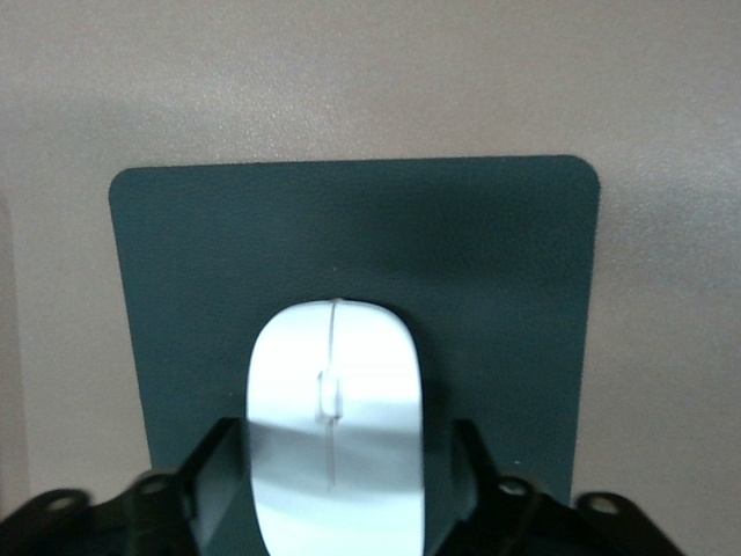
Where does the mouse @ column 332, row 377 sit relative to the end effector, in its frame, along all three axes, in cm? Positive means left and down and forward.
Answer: (0.2, -3.6, -2.5)
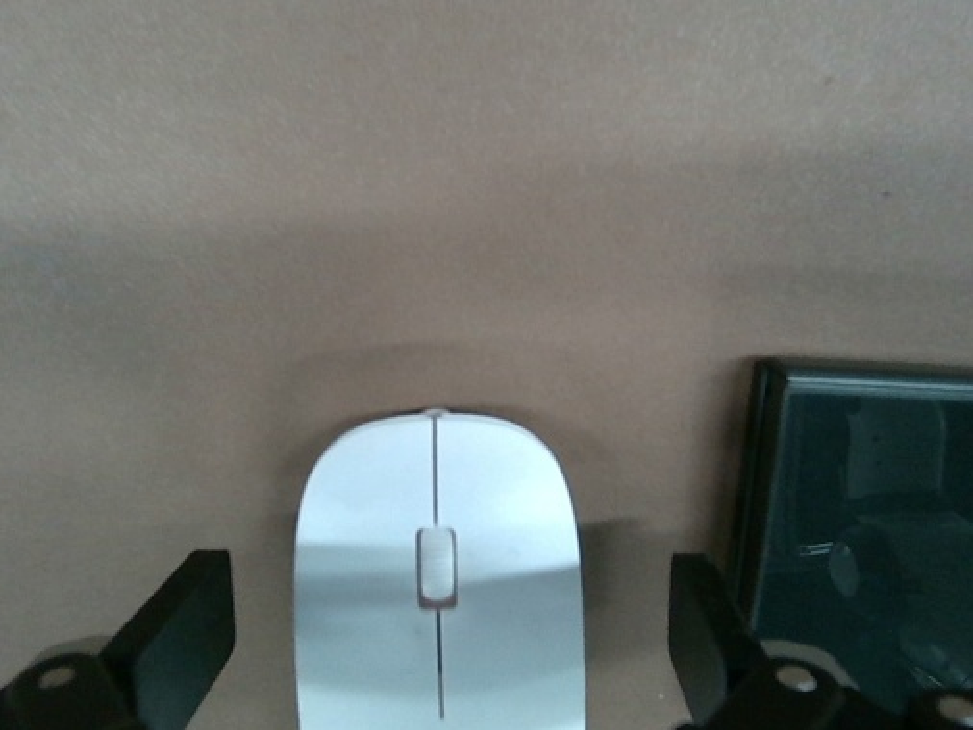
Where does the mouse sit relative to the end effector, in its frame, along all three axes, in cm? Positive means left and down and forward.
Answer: (0.1, -1.9, -2.3)
